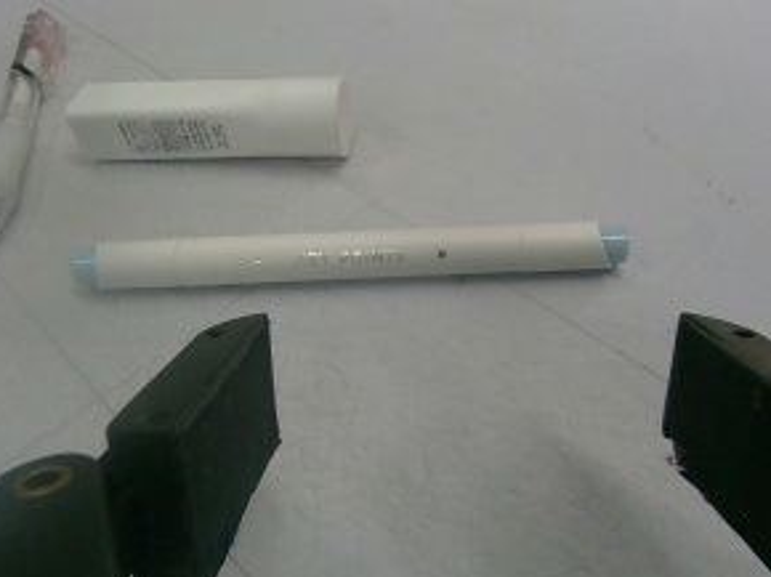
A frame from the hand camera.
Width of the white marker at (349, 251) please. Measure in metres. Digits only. 0.013
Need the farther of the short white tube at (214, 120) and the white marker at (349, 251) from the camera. short white tube
